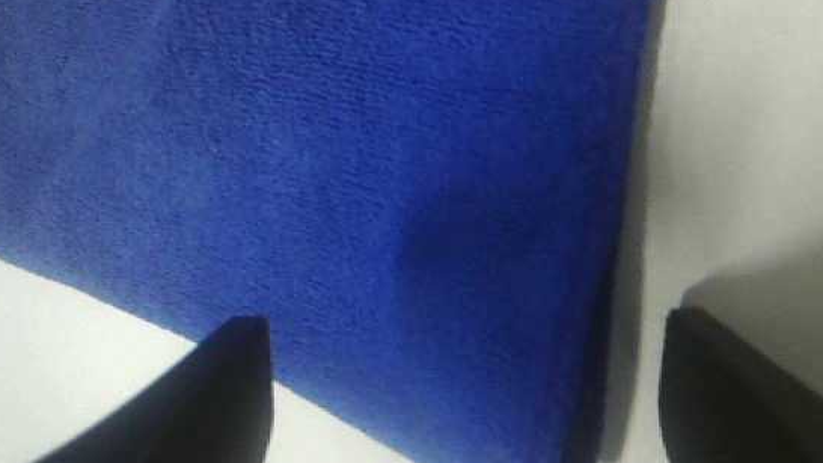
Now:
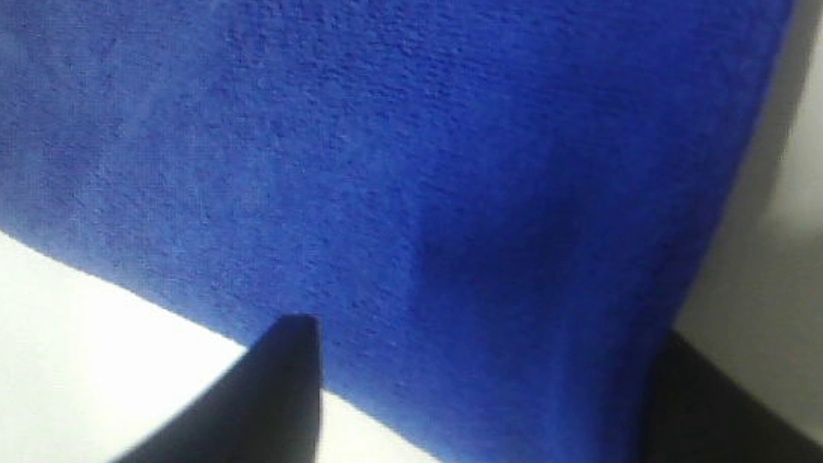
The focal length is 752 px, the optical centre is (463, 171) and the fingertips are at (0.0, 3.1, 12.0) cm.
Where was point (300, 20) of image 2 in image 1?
[230, 35]
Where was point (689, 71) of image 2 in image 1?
[573, 70]
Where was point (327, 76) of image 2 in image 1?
[257, 85]
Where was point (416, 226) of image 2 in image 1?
[342, 221]
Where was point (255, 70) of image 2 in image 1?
[192, 81]
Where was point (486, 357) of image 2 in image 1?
[403, 337]
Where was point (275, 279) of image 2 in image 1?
[218, 277]
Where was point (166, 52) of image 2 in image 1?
[113, 67]
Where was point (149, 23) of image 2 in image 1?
[98, 41]
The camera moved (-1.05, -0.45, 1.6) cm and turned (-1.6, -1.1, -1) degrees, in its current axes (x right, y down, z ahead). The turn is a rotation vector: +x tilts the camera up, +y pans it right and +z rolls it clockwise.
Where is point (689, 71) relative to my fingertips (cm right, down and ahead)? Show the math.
Same point in image 1: (573, 70)
Lens distortion: small
Without the rotation = (573, 70) rotated by (1.6, 1.1, 1) degrees = (590, 50)
Parallax in x = 590 - 689 = -99 px
Pixels from centre = 590 - 463 = 127 px
Depth = (focal length * move right - pixels from centre * move ahead) / parallax = (752 * (-1.05) - 127 * 1.6) / (-99) = (-789.6 - 203.2) / (-99) = -992.8 / (-99) = 10.0 cm
Right of the camera = (x - centre x) * depth / focal length = (689 - 463) * 10.0 / 752 = 3.0 cm
Down from the camera = (y - centre y) * depth / focal length = (71 - 171) * 10.0 / 752 = -1.3 cm
From the fingertips = (right, down, depth) - fingertips = (3.0, -1.3, 10.0) - (0.0, 3.1, 12.0) = (3.0, -4.4, -2.0) cm
If I closed now, would that point be between the fingertips? no
